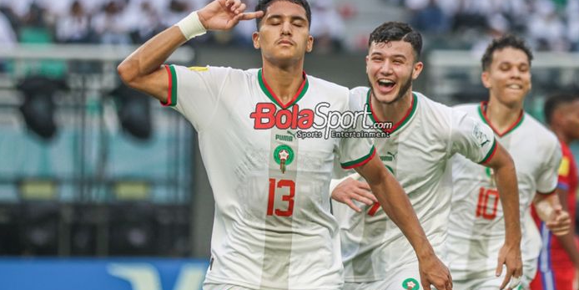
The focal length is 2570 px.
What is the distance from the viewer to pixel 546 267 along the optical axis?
1847 cm

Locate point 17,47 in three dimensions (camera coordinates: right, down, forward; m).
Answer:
(-2.68, -0.96, 25.37)

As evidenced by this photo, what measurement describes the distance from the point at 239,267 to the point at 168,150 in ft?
42.9

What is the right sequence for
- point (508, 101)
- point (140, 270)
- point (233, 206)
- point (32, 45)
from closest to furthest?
point (233, 206), point (508, 101), point (140, 270), point (32, 45)

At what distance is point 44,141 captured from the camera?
24.7 m

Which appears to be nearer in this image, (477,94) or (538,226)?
(538,226)

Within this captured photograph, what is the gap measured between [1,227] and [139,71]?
13.2 metres

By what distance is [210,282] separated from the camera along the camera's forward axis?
12260mm

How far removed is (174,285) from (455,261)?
6.83 m

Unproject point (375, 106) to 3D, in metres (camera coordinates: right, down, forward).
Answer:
(0.48, -0.21, 14.38)

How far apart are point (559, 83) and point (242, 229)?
14022 millimetres

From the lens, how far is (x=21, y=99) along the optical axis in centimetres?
2439

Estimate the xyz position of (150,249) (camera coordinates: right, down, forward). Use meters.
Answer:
(-1.36, 1.02, 25.26)

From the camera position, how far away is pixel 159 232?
25273mm

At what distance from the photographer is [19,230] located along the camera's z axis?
973 inches

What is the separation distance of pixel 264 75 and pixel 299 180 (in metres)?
0.56

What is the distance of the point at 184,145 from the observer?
25187mm

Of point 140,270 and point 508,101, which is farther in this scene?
point 140,270

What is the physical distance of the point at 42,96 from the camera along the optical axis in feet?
80.5

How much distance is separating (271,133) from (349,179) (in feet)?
4.19

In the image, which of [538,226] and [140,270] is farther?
[140,270]

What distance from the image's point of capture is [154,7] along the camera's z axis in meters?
35.6

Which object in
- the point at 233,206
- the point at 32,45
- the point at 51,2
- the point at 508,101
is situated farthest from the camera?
the point at 51,2
